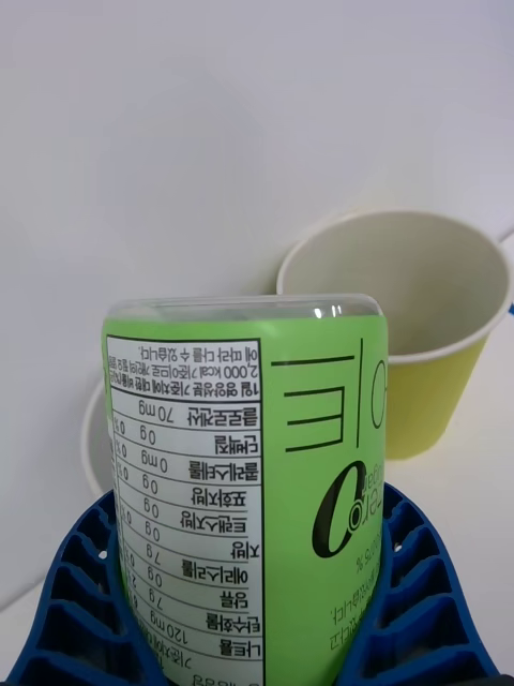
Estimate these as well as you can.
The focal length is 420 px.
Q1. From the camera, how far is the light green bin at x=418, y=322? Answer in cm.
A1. About 48.4 centimeters from the camera.

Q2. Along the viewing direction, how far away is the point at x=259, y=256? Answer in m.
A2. I'd say 0.426 meters.

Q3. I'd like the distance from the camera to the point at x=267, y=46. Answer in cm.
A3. I'd estimate 31.9 centimeters.

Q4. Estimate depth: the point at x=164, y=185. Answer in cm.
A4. Somewhere near 33.3 centimeters.

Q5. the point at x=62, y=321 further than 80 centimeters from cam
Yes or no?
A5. No

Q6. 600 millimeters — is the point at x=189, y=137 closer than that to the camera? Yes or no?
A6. Yes

